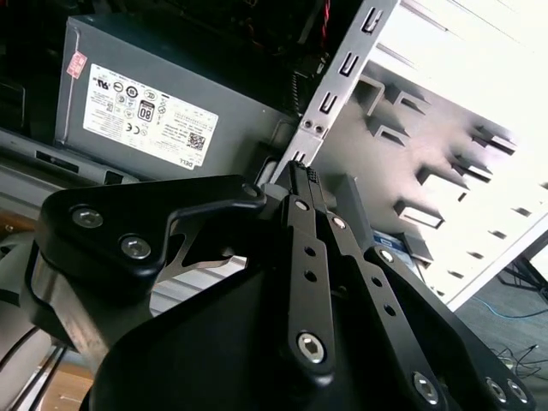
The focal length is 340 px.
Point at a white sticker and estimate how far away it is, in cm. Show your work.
Position in the image: (128, 111)
Endpoints: (87, 95), (209, 143)
Span in pixels = √((209 − 87)² + (143 − 95)²) = 131 px
True span ≈ 7.7 cm
Depth = focal length × true span ÷ span in pixels = 340 × 7.7 ÷ 131 = 20.0 cm
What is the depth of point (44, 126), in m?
0.23
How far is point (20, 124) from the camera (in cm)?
21.2
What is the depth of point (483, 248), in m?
0.45
